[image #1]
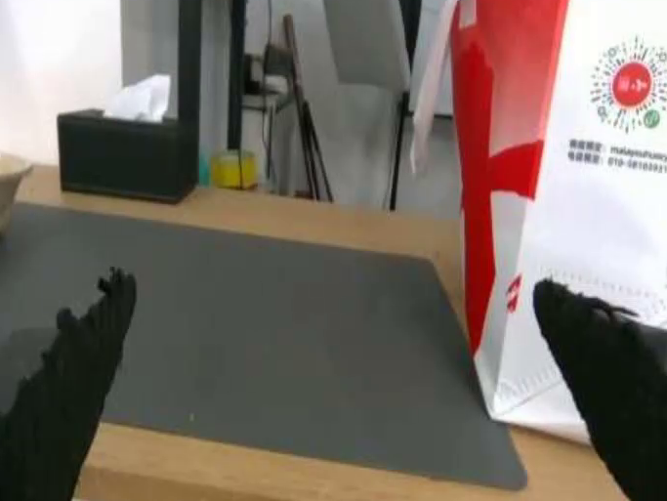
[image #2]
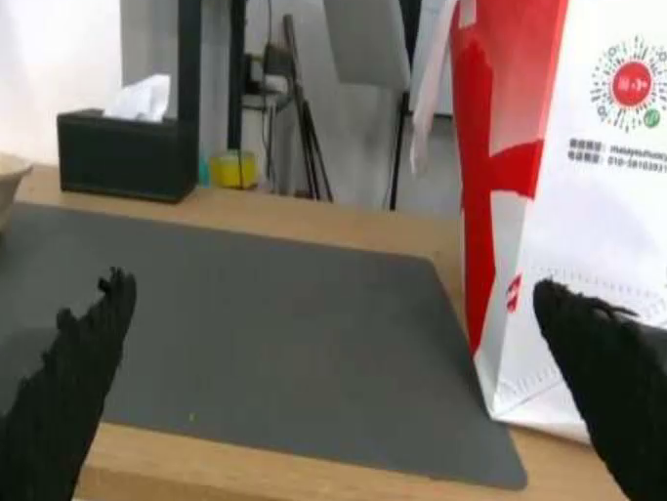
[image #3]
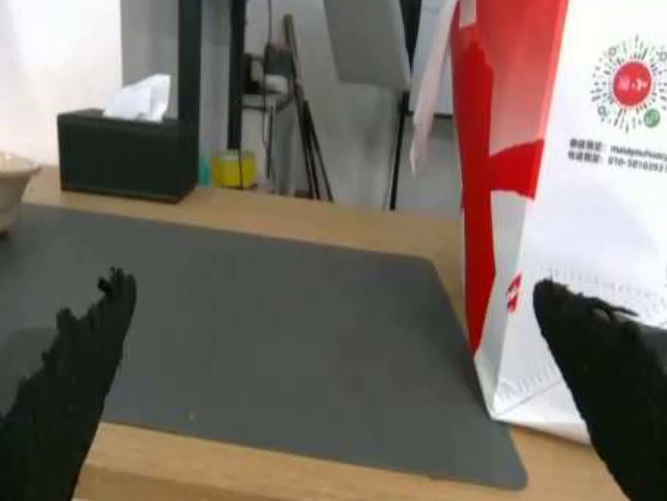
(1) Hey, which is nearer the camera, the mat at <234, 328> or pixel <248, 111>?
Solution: The mat at <234, 328> is closer.
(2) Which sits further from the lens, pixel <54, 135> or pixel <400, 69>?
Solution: I think pixel <400, 69>.
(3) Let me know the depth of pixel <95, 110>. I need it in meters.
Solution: Maybe 0.81 m.
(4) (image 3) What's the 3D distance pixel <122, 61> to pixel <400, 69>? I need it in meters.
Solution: 1.16 m or so.
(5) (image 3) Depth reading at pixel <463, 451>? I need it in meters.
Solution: I'd estimate 0.34 m.
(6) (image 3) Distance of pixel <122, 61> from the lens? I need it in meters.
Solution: Estimated at 0.88 m.
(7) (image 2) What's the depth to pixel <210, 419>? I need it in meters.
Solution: Estimated at 0.33 m.
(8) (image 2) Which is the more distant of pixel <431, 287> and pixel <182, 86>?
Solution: Pixel <182, 86> is further.
